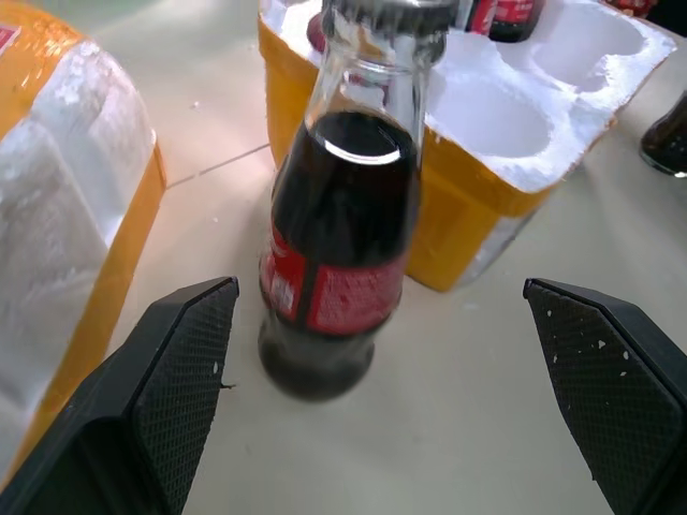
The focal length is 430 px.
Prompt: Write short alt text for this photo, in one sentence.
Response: A glass bottle of dark drink stands between two black gripper fingers, with a white foam bottle holder behind it.

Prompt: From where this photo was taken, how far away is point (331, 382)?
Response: about 20.2 centimeters

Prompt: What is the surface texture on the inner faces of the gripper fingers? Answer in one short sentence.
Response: They have a fine, grid-like texture.

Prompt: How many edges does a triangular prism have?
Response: Nine edges

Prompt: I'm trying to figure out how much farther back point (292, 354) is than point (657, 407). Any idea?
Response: about 11.8 centimeters

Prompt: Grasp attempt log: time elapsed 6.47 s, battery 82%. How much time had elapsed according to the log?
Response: 6.47 s

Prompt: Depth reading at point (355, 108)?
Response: about 11.5 centimeters

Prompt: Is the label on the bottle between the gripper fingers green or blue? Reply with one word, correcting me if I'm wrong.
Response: Red

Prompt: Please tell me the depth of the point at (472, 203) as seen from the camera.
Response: about 18.6 centimeters

